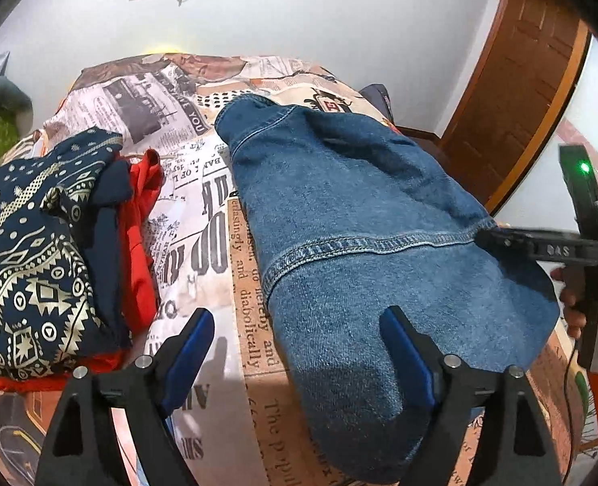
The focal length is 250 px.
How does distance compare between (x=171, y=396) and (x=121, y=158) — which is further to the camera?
(x=121, y=158)

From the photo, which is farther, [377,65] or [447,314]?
[377,65]

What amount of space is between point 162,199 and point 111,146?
0.291ft

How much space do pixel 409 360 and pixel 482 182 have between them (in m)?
1.943

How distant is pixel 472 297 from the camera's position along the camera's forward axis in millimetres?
133

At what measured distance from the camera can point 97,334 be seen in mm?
105

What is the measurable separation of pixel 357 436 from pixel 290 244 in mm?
105

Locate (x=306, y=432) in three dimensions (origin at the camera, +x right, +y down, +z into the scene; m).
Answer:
(0.004, 0.109, 0.112)

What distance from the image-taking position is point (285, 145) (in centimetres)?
19.9

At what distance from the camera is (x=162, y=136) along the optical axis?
0.330m

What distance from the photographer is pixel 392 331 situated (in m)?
0.093

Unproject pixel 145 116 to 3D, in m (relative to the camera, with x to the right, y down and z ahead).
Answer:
(-0.251, -0.210, 0.309)

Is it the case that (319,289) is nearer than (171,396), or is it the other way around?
(171,396)

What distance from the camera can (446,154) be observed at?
5.488 ft

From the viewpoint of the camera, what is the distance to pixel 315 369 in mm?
101

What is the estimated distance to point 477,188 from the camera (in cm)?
147.0

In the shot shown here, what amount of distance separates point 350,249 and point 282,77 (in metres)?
0.503

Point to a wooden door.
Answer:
[514, 91]

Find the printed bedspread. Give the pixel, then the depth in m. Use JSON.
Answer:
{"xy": [200, 236], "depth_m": 0.197}

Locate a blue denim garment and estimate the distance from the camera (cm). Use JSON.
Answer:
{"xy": [361, 244], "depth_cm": 14.0}
